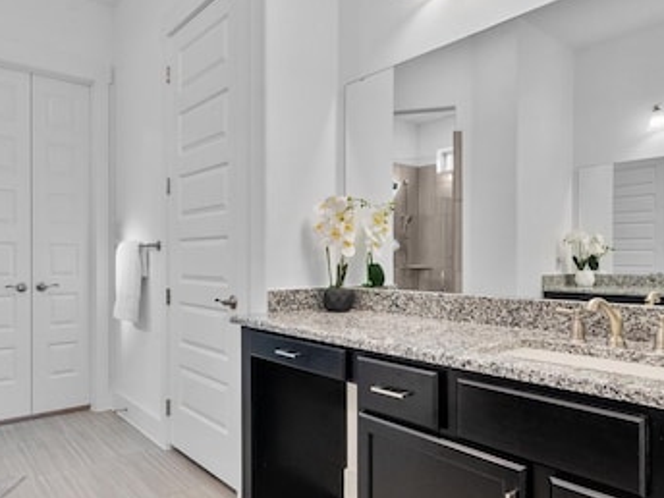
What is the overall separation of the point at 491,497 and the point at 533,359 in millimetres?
324

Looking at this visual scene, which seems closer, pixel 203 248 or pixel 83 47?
pixel 203 248

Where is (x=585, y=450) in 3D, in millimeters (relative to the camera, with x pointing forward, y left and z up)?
(1049, -486, -389)

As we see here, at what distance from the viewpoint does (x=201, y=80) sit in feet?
9.13

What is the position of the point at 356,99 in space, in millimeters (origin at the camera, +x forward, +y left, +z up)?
(2467, -104, 670)

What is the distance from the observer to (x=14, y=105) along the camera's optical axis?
139 inches

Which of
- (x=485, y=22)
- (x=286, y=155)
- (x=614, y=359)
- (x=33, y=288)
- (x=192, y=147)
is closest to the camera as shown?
(x=614, y=359)

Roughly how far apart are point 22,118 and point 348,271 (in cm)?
258

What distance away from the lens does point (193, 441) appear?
279cm

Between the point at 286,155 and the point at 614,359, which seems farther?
the point at 286,155

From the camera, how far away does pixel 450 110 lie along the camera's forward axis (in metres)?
2.10

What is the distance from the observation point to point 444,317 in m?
2.05

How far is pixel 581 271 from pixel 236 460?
1672 mm

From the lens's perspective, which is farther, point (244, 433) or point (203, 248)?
point (203, 248)

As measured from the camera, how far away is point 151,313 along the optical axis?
3.30 meters

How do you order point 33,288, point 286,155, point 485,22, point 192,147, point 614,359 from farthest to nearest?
1. point 33,288
2. point 192,147
3. point 286,155
4. point 485,22
5. point 614,359

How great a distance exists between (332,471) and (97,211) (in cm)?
255

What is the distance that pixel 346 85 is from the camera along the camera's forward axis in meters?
2.51

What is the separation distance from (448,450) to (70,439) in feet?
9.07

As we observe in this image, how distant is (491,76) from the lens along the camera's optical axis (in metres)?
1.96

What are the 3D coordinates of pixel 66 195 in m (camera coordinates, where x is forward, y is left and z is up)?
(3.74, 1.86, 0.37)

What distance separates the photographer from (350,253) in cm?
227

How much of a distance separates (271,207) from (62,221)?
84.9 inches
